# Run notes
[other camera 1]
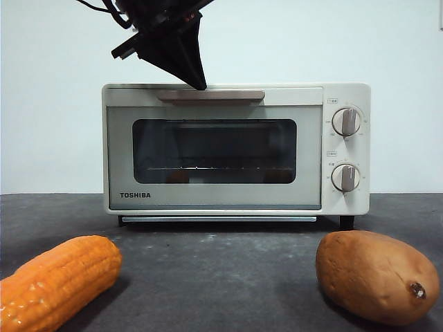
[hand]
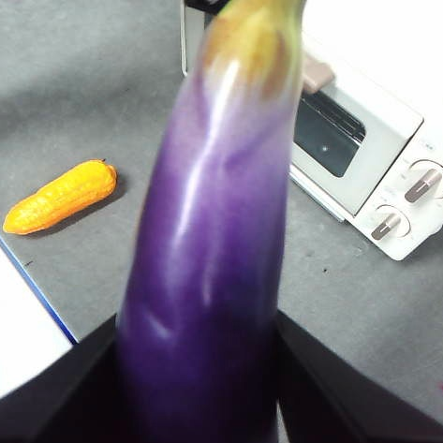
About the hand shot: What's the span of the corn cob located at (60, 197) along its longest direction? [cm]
14.1 cm
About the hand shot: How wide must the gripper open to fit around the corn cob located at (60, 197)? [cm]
4.4 cm
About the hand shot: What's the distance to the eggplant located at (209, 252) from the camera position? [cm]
8.0 cm
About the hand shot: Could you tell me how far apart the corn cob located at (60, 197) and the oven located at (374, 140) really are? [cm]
32.6 cm
